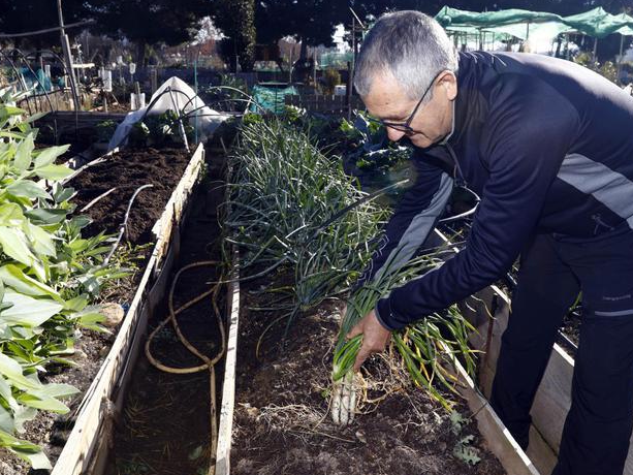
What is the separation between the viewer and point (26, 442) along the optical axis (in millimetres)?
1311

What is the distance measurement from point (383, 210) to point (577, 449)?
57.5 inches

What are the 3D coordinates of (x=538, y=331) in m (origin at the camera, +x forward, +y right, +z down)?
(2.15, 0.83, 0.35)

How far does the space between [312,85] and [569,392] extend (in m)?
15.1

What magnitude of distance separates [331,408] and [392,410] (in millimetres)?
222

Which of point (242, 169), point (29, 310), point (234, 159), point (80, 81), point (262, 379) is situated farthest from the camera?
point (80, 81)

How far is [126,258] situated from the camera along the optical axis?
3371 mm

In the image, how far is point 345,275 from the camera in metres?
2.52

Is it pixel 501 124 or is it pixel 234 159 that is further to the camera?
pixel 234 159

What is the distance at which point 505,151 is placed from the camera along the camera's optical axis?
4.62ft

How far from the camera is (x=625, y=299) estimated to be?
1.71 meters

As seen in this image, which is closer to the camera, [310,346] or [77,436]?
[77,436]

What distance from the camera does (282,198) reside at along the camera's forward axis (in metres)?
3.13

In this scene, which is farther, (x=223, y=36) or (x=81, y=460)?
(x=223, y=36)

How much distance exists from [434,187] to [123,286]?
73.4 inches

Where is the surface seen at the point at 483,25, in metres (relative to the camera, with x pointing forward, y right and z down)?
(14.12, 4.11, -5.21)

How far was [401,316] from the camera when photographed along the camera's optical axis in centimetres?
159

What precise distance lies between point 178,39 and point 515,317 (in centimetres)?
2691

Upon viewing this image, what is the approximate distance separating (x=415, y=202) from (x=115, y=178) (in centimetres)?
371

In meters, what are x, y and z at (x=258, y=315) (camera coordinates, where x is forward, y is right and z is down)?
(2.75, -0.27, 0.37)

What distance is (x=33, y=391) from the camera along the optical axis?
1.27 meters

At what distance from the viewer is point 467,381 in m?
2.02

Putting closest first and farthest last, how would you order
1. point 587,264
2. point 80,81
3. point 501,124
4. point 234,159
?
point 501,124, point 587,264, point 234,159, point 80,81
